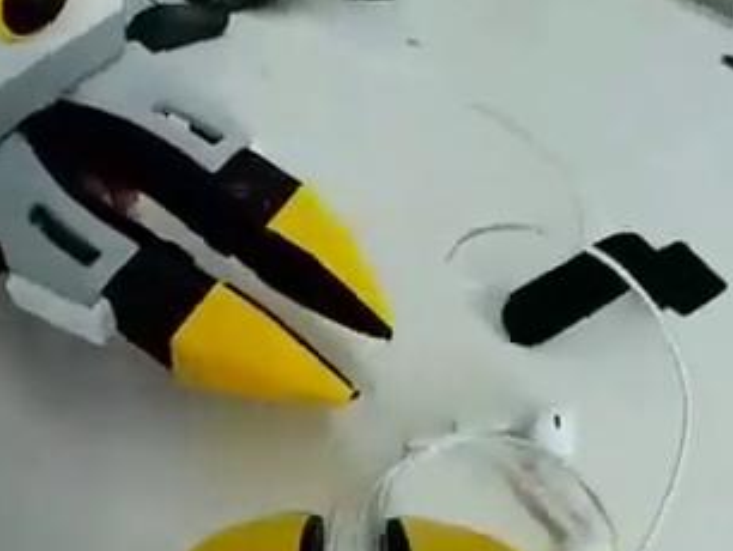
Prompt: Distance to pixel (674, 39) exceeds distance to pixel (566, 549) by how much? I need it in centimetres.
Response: 42.5 cm.

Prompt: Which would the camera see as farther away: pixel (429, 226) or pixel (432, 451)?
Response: Pixel (429, 226).

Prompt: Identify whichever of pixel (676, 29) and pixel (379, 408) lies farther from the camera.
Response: Pixel (676, 29).

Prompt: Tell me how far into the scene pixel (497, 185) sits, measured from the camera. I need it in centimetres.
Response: 24.1 cm.

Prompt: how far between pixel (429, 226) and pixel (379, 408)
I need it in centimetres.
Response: 9.2 cm.

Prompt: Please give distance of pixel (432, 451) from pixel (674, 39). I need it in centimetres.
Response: 68.3 cm.

